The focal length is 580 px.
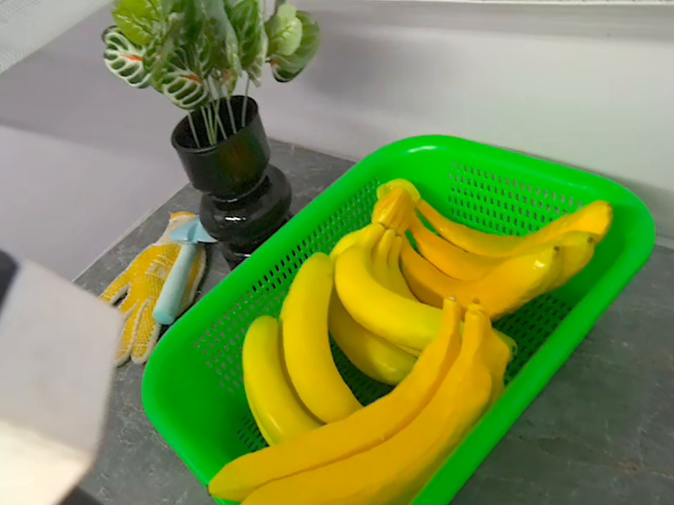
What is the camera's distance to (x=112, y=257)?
2.469 feet

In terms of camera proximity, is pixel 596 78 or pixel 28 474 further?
pixel 596 78

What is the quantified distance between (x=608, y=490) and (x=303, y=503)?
0.220 meters

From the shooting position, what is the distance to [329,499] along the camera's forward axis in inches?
13.58

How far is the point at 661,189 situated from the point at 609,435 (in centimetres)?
21.9

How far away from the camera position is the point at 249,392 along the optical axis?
441 millimetres

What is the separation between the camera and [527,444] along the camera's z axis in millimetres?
460

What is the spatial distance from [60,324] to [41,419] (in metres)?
0.014

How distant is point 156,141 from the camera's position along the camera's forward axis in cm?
83.7

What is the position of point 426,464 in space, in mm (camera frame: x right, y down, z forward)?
(53, 123, 368)

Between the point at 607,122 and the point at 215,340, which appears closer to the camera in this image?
the point at 215,340

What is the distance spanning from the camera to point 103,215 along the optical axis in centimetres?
79.3

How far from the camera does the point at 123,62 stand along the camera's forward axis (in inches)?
20.85

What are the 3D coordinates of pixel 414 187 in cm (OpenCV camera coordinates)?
(7.2, -6.0, 60.1)

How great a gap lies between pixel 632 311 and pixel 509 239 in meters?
0.111

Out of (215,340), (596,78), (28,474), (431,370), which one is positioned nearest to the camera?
(28,474)

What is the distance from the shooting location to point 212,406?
48.4 centimetres

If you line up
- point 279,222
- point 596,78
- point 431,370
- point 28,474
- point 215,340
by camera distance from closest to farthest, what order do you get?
1. point 28,474
2. point 431,370
3. point 215,340
4. point 596,78
5. point 279,222

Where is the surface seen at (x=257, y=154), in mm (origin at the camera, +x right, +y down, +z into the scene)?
(-80, -88, 559)

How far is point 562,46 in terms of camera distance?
539mm

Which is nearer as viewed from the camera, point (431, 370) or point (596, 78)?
point (431, 370)

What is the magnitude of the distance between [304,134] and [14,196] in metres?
0.396

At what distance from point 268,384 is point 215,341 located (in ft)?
0.268
